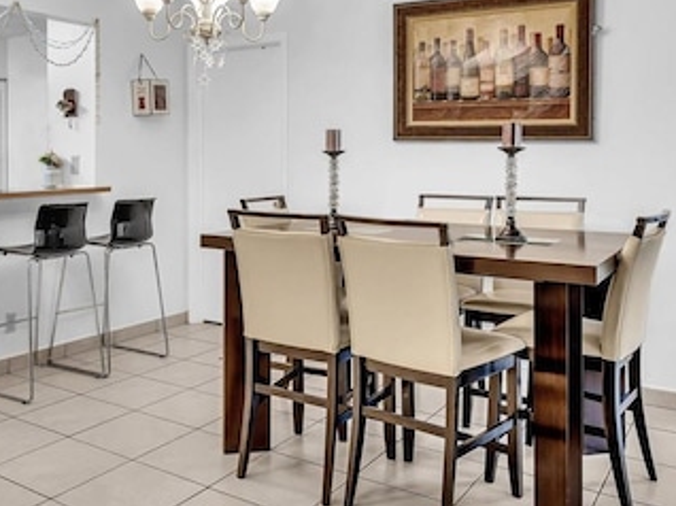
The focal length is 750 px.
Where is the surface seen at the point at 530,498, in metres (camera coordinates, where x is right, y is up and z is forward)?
(0.68, -0.87, 2.81)

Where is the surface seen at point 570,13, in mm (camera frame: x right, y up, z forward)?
(1210, 1261, 3950)

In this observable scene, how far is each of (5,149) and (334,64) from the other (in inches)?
149

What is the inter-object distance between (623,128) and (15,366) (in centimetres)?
362

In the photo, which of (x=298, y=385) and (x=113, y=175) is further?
(x=113, y=175)

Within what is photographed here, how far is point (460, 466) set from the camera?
3.08 meters

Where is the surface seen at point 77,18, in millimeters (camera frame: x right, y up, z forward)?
(-1641, 1480, 4488)

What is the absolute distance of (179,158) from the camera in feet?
17.5

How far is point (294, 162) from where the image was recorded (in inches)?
193

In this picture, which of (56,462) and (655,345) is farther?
(655,345)

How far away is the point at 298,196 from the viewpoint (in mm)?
4918

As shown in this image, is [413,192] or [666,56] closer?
[666,56]

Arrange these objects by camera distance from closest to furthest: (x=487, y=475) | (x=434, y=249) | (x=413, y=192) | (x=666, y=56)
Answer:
(x=434, y=249) < (x=487, y=475) < (x=666, y=56) < (x=413, y=192)

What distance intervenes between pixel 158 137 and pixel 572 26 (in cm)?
278

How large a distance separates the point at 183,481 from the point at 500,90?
8.72 ft

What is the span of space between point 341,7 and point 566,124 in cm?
159

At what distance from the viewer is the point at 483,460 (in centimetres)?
318

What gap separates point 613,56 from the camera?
3.91 metres

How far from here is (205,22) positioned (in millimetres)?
2904

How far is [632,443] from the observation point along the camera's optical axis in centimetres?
343

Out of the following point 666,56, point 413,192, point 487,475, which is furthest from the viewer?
point 413,192

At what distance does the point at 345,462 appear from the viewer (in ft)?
10.1

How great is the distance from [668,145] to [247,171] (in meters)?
2.63
